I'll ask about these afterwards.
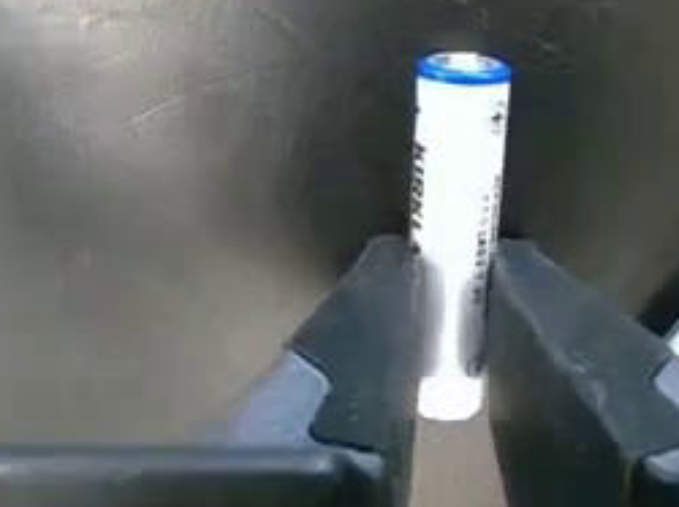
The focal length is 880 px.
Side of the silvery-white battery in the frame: right.
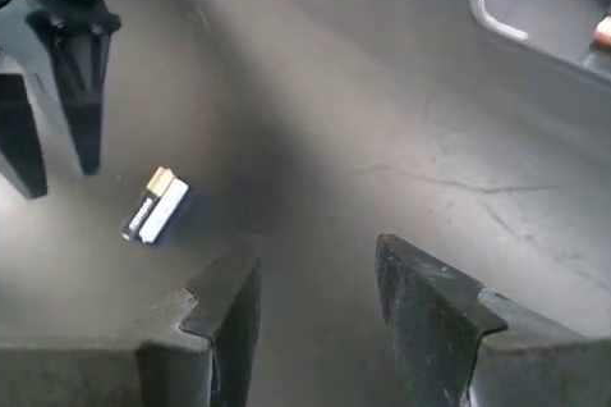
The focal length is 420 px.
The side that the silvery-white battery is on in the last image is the left.
